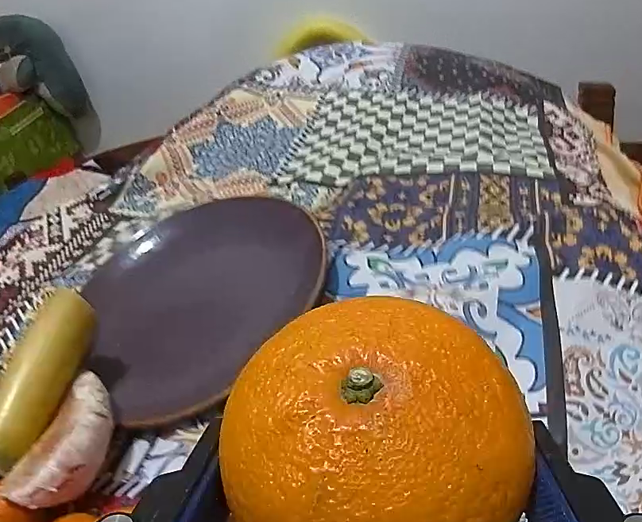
In terms of depth, which comes first from the camera: pixel (350, 416) or pixel (52, 384)?
pixel (350, 416)
Pixel (377, 284) or pixel (216, 401), which one's closer?
pixel (216, 401)
Depth check: is pixel (494, 369) in front of pixel (79, 179) from the camera's point of view? (yes/no)
yes
I want to know how far pixel (83, 236) is from the camera. Give it in inches. Leave out the unit.
17.3
For the log: distance between pixel (83, 236) and pixel (350, 416)? Give it in inches. Leave out the unit.
17.1
